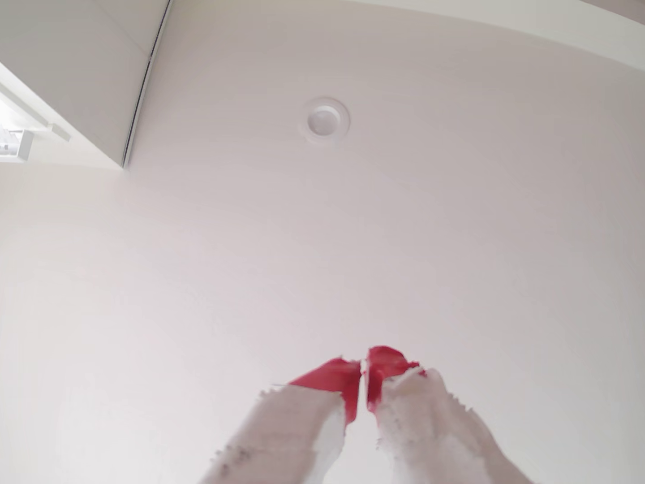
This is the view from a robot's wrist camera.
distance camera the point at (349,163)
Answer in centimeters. Roughly 151.0 cm from the viewpoint.
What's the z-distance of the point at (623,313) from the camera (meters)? Depth: 1.427 m.
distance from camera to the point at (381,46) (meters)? Depth: 1.550 m.
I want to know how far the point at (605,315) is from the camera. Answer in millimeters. I'd say 1430 mm.
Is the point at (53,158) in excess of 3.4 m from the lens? No
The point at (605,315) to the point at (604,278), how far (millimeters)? Approximately 113 mm.
